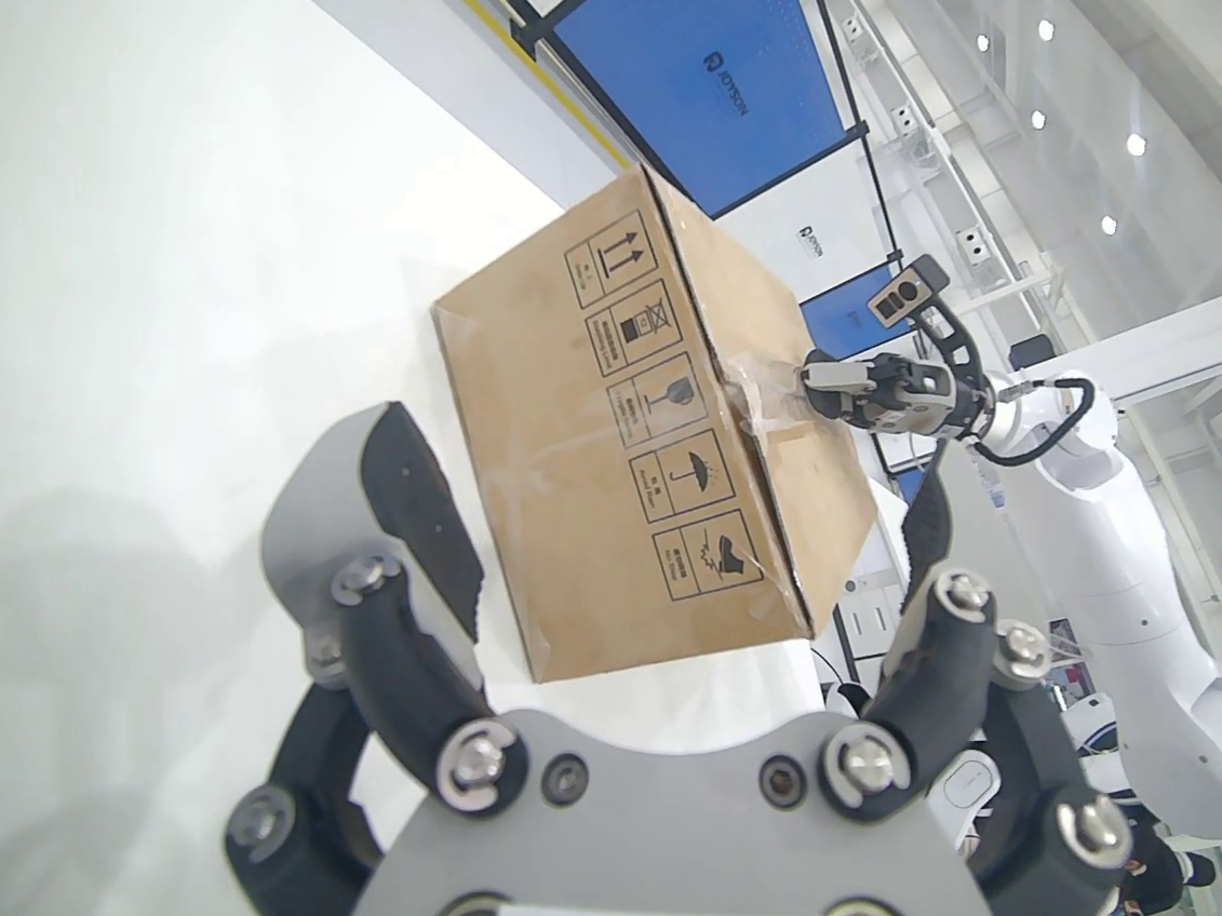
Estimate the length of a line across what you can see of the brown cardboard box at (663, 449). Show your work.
Real size ≈ 23.1 cm
Edges: (593, 196), (719, 649)
Size in pixels = √((719 - 593)² + (649 - 196)²) = 470 px
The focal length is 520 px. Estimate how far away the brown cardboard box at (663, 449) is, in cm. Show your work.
Depth = focal length · real size / size in pixels = 520 · 23.1 / 470 = 25.6 cm
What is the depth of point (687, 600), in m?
0.24
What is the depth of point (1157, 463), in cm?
504.8
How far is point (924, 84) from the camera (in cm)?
551.1
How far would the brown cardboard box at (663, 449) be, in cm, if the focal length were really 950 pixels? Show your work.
Depth = focal length · real size / size in pixels = 950 · 23.1 / 470 = 46.7 cm
